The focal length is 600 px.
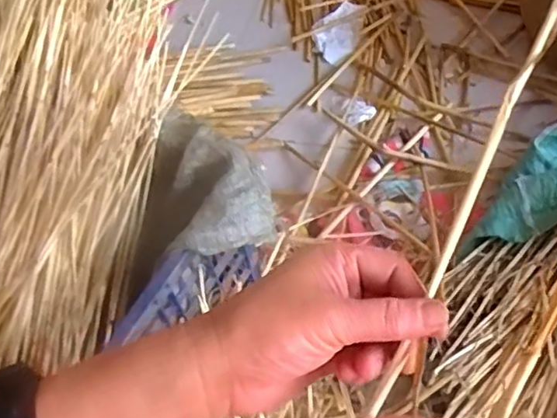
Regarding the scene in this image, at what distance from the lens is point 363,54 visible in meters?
1.18

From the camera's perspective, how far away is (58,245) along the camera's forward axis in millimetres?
675

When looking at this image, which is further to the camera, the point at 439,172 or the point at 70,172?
the point at 439,172

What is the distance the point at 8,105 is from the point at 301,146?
508 mm

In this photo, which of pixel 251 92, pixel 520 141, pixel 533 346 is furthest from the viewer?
pixel 251 92

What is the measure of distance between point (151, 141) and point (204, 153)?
2.78 inches

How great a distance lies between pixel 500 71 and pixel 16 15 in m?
0.85

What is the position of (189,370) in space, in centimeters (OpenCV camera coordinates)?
(-4.0, 7.4, 29.2)

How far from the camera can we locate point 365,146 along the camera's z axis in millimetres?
1021

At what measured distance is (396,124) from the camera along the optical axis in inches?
41.81

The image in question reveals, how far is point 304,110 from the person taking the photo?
3.688ft

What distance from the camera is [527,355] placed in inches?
27.38

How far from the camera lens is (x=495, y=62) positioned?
114.3 cm

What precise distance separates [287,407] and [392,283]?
17.75 inches

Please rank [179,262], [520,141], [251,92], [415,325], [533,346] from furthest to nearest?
[251,92], [520,141], [533,346], [179,262], [415,325]

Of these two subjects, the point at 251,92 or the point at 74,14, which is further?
the point at 251,92

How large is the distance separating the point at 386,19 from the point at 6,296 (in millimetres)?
891

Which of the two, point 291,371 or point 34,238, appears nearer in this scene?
point 291,371

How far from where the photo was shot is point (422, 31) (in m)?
1.19

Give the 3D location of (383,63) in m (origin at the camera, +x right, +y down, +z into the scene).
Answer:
(0.214, -0.296, 1.179)

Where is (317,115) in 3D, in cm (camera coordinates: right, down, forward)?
(7.5, -17.7, 111.4)

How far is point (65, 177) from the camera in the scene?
685 millimetres

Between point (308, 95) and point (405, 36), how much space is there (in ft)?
0.84
